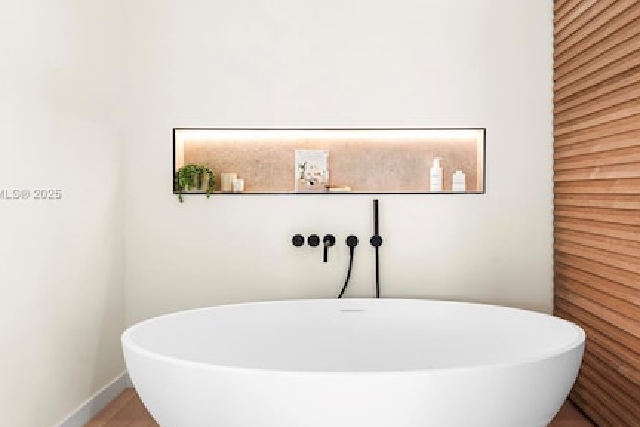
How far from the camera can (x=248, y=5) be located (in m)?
3.32

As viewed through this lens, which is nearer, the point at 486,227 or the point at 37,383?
the point at 37,383

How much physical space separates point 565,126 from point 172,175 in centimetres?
202

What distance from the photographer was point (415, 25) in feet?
10.8

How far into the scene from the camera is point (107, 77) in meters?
3.13

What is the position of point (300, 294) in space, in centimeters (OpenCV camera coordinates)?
(-10, 43, 338)

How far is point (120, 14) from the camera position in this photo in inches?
130

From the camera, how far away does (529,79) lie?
3259 mm

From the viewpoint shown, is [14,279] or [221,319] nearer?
[14,279]

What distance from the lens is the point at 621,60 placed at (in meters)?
2.41

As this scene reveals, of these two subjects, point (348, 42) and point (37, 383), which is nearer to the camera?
point (37, 383)

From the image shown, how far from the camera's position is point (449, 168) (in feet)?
11.3

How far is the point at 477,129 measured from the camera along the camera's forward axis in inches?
130

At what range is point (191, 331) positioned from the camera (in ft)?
9.16

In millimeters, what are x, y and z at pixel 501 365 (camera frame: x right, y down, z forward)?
(548, 457, 1903)

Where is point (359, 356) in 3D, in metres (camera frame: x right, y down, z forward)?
(0.19, 0.68, 3.02)

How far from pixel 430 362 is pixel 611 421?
795mm

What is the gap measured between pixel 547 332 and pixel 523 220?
861 millimetres

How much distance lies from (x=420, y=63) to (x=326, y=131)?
0.61 m

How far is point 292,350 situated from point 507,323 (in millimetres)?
999

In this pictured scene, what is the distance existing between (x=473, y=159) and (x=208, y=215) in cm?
145
